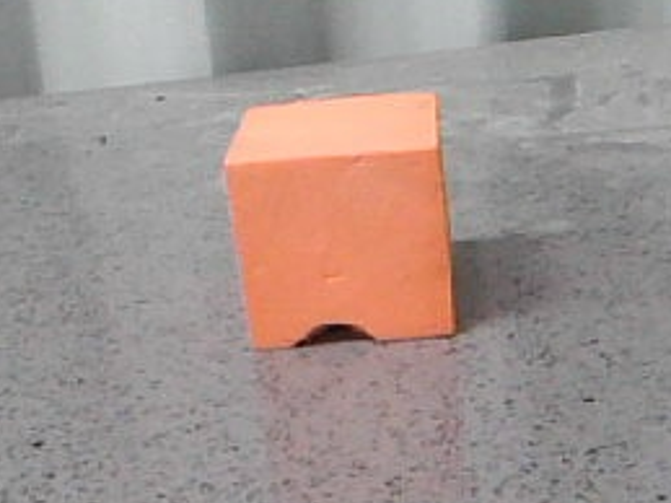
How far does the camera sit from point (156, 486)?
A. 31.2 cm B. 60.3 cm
A.
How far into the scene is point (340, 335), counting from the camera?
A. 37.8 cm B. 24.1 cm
A.
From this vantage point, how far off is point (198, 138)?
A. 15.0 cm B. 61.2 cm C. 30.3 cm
B.
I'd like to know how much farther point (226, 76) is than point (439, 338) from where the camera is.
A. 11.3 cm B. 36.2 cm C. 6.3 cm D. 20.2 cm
B.
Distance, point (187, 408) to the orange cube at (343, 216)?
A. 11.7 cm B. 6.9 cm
B.
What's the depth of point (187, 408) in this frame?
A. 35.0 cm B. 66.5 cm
A.
